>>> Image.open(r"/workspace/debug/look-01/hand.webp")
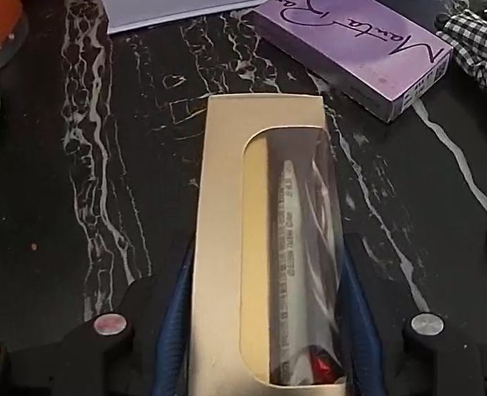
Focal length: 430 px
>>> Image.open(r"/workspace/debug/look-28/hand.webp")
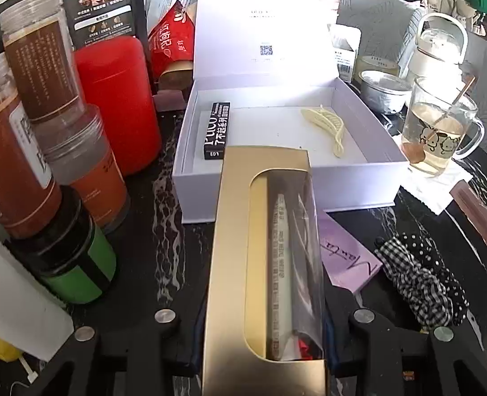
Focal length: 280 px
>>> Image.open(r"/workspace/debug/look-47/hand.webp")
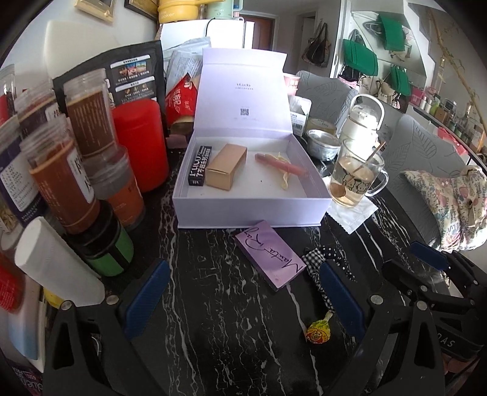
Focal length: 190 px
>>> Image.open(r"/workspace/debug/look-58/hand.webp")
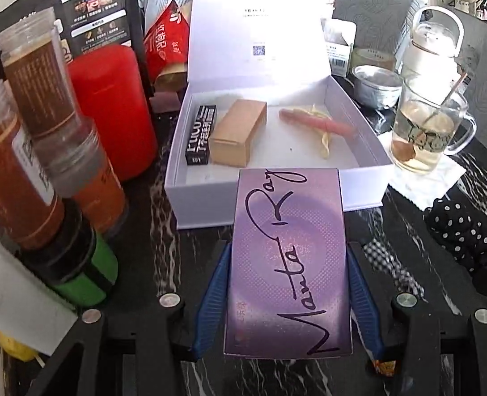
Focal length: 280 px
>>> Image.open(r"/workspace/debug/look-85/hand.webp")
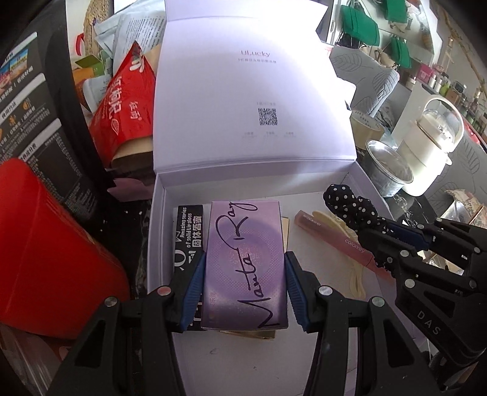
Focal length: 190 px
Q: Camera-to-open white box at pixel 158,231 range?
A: Approx. 13.7 cm
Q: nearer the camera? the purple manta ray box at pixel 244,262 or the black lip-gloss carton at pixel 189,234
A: The purple manta ray box
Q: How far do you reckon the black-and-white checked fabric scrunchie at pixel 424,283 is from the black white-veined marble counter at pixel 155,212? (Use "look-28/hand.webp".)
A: Approx. 25.7 cm
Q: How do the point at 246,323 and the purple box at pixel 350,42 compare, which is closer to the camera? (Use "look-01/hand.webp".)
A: The point at 246,323
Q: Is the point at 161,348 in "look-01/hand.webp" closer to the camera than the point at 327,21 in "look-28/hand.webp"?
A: Yep
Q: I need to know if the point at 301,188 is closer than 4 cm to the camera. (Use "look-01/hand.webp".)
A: Nope
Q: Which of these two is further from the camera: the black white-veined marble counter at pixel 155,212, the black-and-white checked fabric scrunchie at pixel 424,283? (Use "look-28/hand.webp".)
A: The black white-veined marble counter
